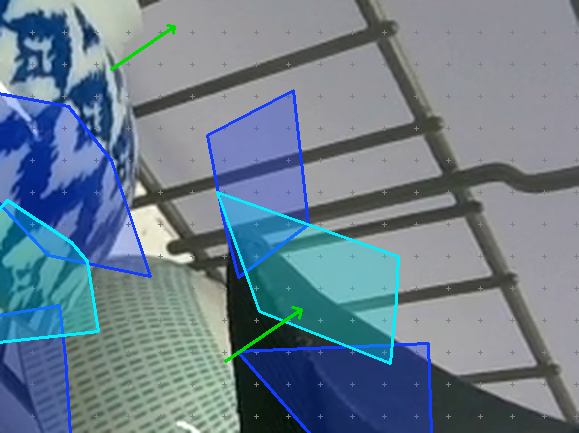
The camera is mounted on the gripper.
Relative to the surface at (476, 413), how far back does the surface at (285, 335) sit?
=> Roughly 2.0 cm
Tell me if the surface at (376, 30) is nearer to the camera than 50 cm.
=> Yep
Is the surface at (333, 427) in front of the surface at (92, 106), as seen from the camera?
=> Yep
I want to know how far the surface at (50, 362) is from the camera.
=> Roughly 20.4 cm
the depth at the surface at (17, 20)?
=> Roughly 11.9 cm
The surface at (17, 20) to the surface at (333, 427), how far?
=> Roughly 7.4 cm
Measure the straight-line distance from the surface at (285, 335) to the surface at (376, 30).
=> Roughly 12.9 cm
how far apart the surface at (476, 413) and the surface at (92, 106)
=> Roughly 7.6 cm
